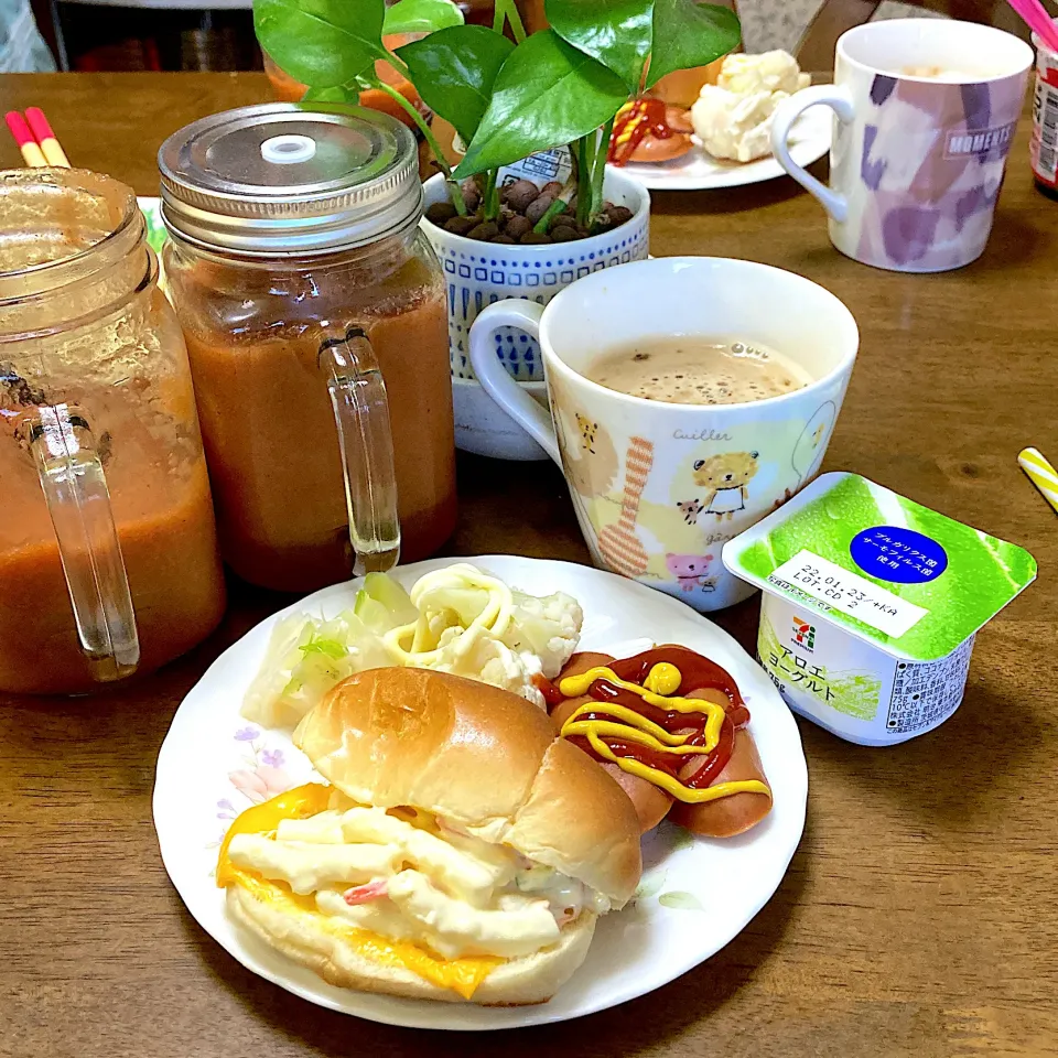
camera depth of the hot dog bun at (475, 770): 43 cm
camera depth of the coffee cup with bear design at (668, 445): 50 cm
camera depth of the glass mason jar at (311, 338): 50 cm
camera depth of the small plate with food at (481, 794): 43 cm
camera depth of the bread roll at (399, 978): 41 cm
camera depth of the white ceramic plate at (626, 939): 43 cm
